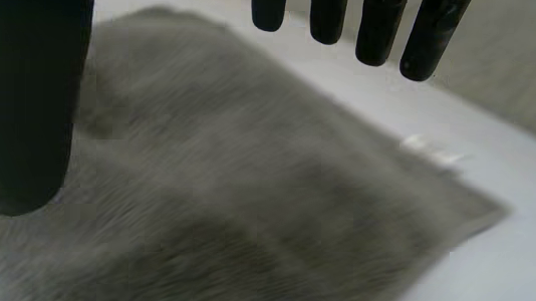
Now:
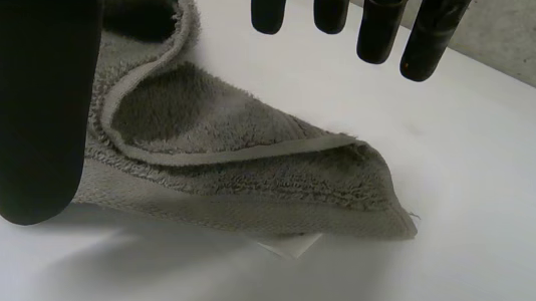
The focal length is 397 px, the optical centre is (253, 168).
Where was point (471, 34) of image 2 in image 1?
out of view
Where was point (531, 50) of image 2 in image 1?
out of view
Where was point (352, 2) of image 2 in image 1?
[473, 104]
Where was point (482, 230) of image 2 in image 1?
out of view
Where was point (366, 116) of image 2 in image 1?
out of view
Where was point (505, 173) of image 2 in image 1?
out of view
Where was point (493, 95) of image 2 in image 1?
out of view
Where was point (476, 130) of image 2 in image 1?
out of view
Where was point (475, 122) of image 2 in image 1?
out of view
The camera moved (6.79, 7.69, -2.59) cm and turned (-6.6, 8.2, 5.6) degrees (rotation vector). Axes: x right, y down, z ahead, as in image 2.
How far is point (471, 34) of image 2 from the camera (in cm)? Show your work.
In image 1: out of view, so can't triangulate
Estimated depth: about 54.8 cm
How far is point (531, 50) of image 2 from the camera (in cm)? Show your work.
In image 1: out of view, so can't triangulate
Estimated depth: about 50.9 cm
